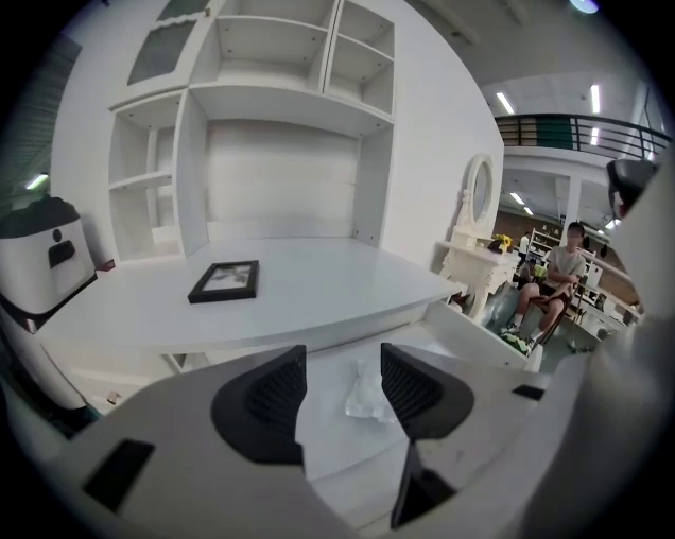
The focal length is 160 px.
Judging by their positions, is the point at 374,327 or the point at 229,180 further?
the point at 229,180

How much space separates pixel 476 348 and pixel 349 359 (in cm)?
29.4

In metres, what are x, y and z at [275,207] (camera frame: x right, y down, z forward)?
(-0.281, -0.281, 0.675)

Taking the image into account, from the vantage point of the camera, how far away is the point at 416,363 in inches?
2.40

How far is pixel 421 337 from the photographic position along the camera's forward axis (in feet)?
1.15

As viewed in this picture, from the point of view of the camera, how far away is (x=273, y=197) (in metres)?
0.66

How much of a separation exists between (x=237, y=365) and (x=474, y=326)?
43.7 centimetres

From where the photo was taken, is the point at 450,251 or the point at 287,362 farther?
the point at 450,251

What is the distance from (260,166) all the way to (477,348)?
3.138 ft

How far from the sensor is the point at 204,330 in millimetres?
162

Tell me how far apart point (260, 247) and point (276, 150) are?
1.465 feet

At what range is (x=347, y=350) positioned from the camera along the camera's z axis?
0.971 feet

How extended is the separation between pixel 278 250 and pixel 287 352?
0.47 meters

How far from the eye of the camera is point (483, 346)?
0.859 ft

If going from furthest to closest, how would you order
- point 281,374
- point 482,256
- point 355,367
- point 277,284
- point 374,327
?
point 482,256
point 374,327
point 277,284
point 355,367
point 281,374

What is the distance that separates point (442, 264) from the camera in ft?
4.22

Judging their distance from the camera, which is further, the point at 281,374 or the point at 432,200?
the point at 432,200

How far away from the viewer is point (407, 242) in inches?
39.84

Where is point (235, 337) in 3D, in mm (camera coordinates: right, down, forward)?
(-120, 80, 162)

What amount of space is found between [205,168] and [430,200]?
4.185ft

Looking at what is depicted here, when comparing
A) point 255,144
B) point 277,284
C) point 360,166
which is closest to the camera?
point 277,284

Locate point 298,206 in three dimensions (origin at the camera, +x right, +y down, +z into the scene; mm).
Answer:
(-182, -296, 712)

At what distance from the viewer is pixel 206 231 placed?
536 mm
